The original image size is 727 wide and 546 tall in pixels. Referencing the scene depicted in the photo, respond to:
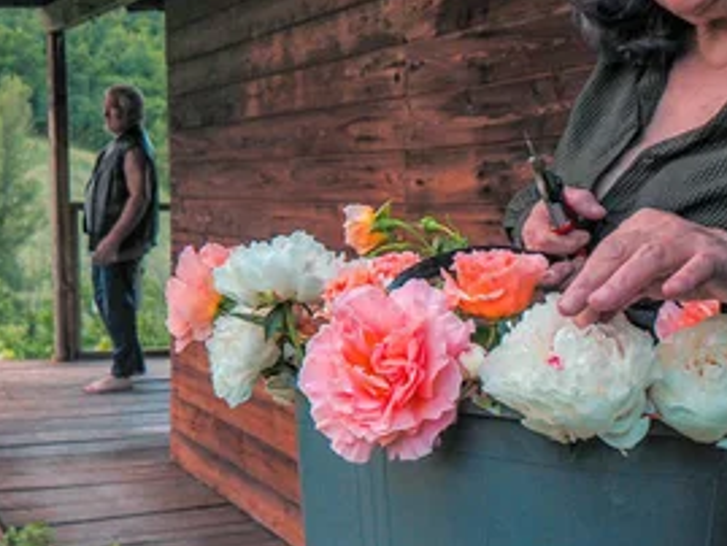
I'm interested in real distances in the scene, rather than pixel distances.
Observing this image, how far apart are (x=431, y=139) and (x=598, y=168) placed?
1.82m

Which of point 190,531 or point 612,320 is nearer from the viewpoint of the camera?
point 612,320

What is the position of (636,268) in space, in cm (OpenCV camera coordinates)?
(16, 0, 63)

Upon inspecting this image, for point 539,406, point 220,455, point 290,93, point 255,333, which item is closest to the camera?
point 539,406

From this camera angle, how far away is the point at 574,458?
25.6 inches

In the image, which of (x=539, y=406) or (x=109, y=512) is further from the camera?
(x=109, y=512)

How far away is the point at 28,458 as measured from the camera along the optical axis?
4893 mm

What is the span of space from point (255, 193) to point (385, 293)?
3.31m

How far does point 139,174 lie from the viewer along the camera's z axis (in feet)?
19.5

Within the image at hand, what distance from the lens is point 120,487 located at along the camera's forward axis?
4.52 m

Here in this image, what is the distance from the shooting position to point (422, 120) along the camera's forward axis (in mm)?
2841

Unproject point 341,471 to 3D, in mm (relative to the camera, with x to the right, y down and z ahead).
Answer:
(-15, 139, 782)

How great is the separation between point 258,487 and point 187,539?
0.31 metres

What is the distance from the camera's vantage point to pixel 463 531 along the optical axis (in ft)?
2.30

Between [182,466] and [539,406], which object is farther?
[182,466]

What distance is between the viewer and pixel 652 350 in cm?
63

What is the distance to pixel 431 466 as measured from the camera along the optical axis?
71 centimetres

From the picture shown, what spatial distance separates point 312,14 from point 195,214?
142 centimetres

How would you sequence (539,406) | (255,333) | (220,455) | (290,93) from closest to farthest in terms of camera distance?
(539,406), (255,333), (290,93), (220,455)

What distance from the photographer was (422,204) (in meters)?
2.85

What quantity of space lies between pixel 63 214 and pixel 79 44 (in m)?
18.0

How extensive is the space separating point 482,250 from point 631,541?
230mm

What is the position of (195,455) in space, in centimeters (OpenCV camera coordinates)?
(-70, 76, 469)
